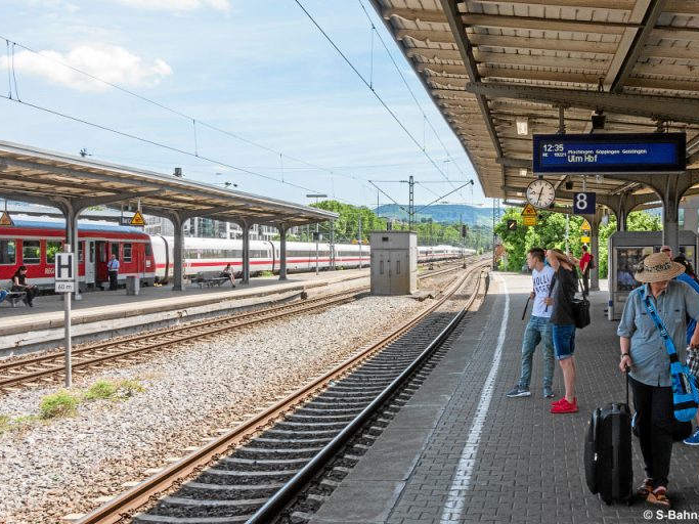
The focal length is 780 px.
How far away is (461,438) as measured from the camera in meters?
7.28

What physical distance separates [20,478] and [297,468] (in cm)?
243

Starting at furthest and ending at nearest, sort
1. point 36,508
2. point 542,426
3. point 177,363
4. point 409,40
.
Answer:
point 177,363 → point 409,40 → point 542,426 → point 36,508

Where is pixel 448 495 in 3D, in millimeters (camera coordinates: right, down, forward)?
(704, 1658, 5533)

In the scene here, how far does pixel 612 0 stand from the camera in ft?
23.4

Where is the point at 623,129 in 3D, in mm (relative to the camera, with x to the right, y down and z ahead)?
(5036, -2433, 14262)

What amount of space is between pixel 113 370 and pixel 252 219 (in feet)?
80.7

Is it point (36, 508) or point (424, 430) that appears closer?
point (36, 508)

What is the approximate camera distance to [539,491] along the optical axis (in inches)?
218

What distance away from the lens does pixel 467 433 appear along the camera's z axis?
7.47m

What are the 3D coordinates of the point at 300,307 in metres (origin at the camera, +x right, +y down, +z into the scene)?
(-1.60, 1.48, 25.49)

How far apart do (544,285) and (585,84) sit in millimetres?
3689

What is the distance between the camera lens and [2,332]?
15.5m

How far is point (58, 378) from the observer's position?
1243 centimetres

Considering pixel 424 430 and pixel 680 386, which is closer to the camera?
pixel 680 386

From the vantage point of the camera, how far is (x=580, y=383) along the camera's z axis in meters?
10.2

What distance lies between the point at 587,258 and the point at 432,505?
58.0 ft

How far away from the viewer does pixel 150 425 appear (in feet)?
29.4

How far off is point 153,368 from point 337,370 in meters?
3.25

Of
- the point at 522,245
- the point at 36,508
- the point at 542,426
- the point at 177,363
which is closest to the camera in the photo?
the point at 36,508

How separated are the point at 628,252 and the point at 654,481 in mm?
12516

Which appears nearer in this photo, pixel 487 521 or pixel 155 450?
pixel 487 521

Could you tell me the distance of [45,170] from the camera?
57.8 feet
